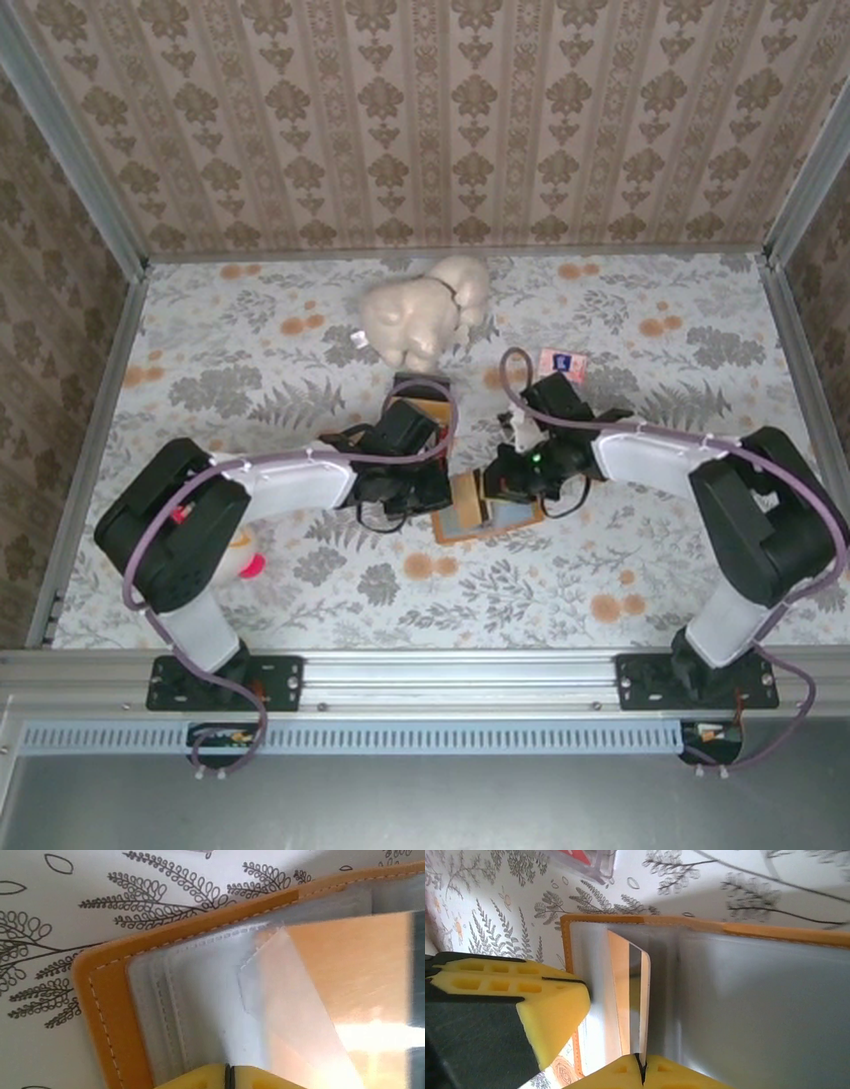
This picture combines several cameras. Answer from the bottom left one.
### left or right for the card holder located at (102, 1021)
left

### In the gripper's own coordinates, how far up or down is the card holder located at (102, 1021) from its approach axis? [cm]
up: 2

